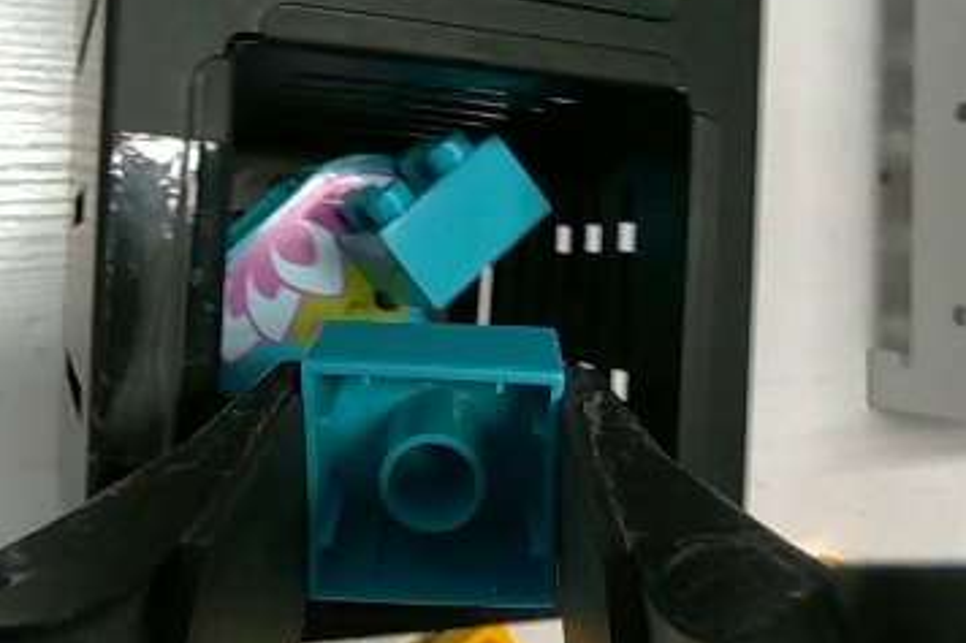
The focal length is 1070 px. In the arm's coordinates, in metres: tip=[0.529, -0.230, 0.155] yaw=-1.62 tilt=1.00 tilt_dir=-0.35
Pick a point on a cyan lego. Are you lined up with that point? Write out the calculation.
Cyan lego: at (430, 492)
Spot straight below the gripper: (437, 390)
Offset right in the image ≈ -0.006 m
Offset up in the image ≈ -0.011 m
Image right, in the arm's axes = (cos(yaw), sin(yaw)) = (cos(-1.62), sin(-1.62)) = (-0.049, -0.999)
Image up, in the arm's axes = (-sin(yaw), cos(yaw)) = (0.999, -0.049)
Move = offset right × image right + offset up × image up = -0.006 × (-0.049, -0.999) + (-0.011) × (0.999, -0.049) = (-0.011, 0.007) m
Goal = tip + move = (0.529, -0.230) + (-0.011, 0.007) = (0.518, -0.223) m
Length of the move = √((-0.011)² + 0.007²) = 0.013 m
Lined up (within 0.02 m)? 0.013 < 0.02, so yes
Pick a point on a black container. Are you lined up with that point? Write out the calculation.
Black container: at (150, 99)
Spot straight below the gripper: (437, 390)
Offset right in the image ≈ -0.039 m
Offset up in the image ≈ 0.039 m
Image right, in the arm's axes = (cos(yaw), sin(yaw)) = (cos(-1.62), sin(-1.62)) = (-0.049, -0.999)
Image up, in the arm's axes = (-sin(yaw), cos(yaw)) = (0.999, -0.049)
Move = offset right × image right + offset up × image up = -0.039 × (-0.049, -0.999) + 0.039 × (0.999, -0.049) = (0.041, 0.037) m
Goal = tip + move = (0.529, -0.230) + (0.041, 0.037) = (0.570, -0.193) m
Length of the move = √(0.041² + 0.037²) = 0.055 m
Lined up (within 0.02 m)? 0.055 ≥ 0.02, so no
